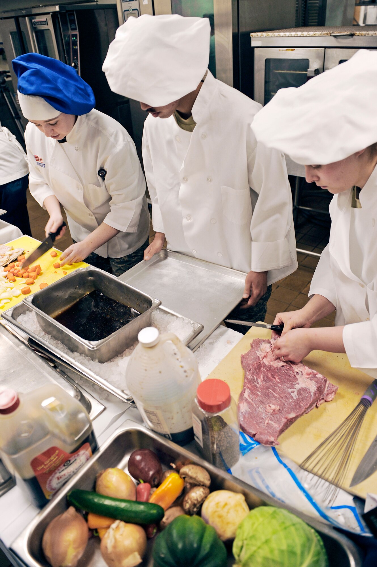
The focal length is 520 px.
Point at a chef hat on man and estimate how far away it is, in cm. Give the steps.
Position in the image: (157, 57)
Edge pixels: (106, 77), (209, 34)
Size in the image = sqrt((209 - 106)**2 + (77 - 34)**2) = 112 px
True size ~ 33.4 cm
Depth = focal length * true size / size in the image = 520 * 33.4 / 112 = 155.1 cm
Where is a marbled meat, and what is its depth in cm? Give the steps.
Position in the image: (276, 393)
Edge pixels: (245, 431), (301, 363)
Size in the image = sqrt((301 - 245)**2 + (431 - 363)**2) = 88 px
True size ~ 22.6 cm
Depth = focal length * true size / size in the image = 520 * 22.6 / 88 = 133.5 cm
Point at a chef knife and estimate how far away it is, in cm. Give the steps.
Position in the image: (256, 324)
Edge pixels: (224, 320), (283, 328)
Size in the image = sqrt((283 - 224)**2 + (328 - 320)**2) = 60 px
True size ~ 17.2 cm
Depth = focal length * true size / size in the image = 520 * 17.2 / 60 = 149.1 cm
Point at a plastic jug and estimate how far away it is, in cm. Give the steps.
Position in the image: (163, 383)
Edge pixels: (152, 326), (175, 442)
Size in the image = sqrt((175 - 152)**2 + (442 - 326)**2) = 118 px
True size ~ 25.2 cm
Depth = focal length * true size / size in the image = 520 * 25.2 / 118 = 111.1 cm
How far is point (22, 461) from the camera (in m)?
1.033
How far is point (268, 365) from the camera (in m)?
1.405
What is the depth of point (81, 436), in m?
1.109
